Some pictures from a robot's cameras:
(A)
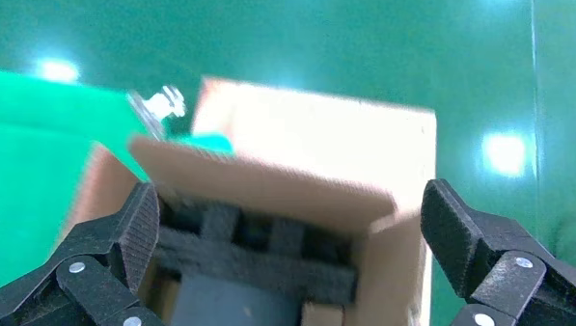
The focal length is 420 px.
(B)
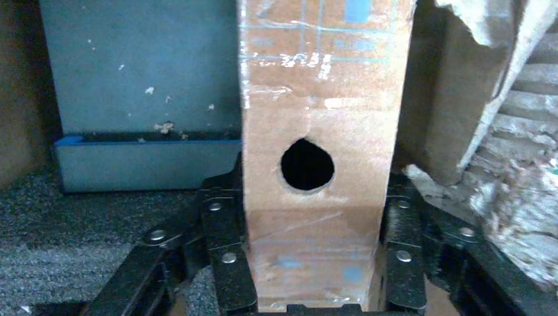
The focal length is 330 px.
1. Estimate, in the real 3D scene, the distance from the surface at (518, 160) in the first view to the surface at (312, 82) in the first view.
10.8 inches
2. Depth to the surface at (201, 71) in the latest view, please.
10.6 inches
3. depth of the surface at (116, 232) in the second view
8.9 inches
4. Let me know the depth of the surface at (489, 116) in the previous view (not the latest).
21.5 inches
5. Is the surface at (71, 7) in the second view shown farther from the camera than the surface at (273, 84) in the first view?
no
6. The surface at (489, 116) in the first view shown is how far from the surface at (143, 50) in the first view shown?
17.6 inches
